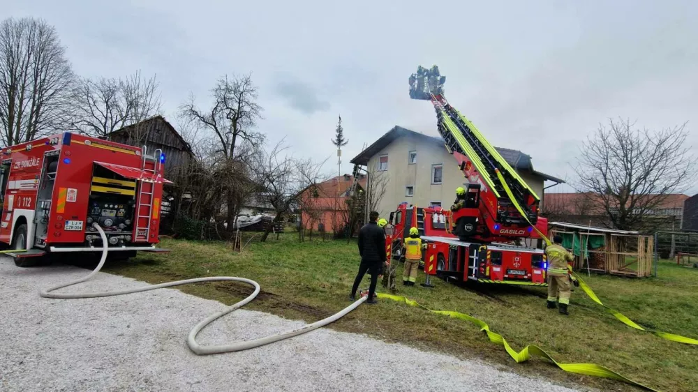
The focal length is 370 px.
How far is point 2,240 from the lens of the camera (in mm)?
9164

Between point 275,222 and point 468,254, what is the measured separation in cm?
1343

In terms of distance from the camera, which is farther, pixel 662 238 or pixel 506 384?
pixel 662 238

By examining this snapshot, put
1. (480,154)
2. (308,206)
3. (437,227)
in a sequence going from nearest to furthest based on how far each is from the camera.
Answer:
(480,154), (437,227), (308,206)

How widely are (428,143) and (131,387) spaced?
23693mm

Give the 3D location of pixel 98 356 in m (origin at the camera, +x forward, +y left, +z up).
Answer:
(3.67, 2.51, -1.61)

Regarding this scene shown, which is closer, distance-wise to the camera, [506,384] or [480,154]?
[506,384]

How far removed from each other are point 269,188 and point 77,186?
12.1 m

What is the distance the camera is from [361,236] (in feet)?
21.5

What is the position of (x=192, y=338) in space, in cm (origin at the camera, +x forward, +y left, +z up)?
(401, 171, -156)

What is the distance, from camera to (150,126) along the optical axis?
2070cm

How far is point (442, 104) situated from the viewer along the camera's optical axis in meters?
13.8

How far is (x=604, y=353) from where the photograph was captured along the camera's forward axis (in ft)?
15.4

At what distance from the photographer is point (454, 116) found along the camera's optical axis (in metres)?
12.6

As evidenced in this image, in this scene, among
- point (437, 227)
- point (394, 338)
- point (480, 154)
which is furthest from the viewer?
point (437, 227)

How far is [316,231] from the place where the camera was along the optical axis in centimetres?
2394

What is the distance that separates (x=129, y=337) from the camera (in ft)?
13.9

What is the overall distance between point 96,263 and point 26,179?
253cm

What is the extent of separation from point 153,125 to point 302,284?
62.5 feet

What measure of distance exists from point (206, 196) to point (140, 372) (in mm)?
15081

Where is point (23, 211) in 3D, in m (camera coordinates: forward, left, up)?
(8.48, 7.52, -0.36)

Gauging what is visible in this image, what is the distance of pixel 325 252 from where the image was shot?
16.2 m
